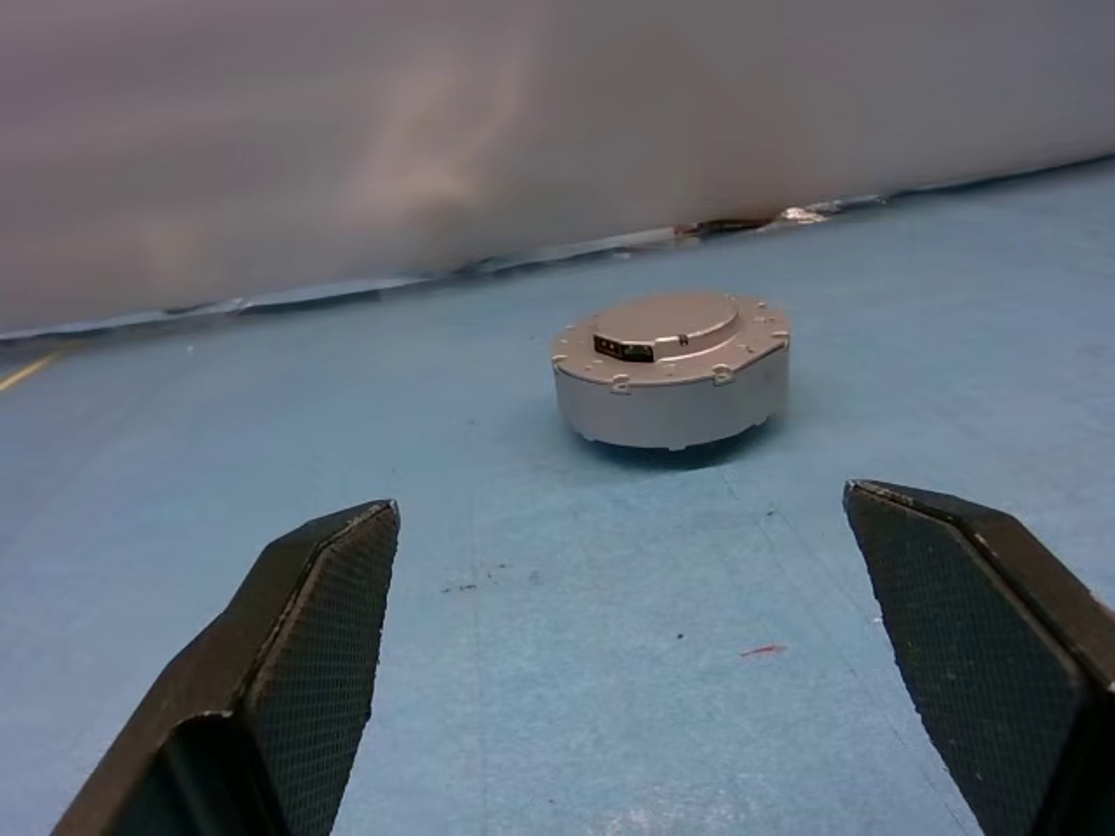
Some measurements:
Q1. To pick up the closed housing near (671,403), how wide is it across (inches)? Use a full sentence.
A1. The closed housing near (671,403) has a width of 3.6 in.

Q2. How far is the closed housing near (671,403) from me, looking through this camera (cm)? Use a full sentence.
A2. The camera is separated from the closed housing near (671,403) by 25.5 cm.

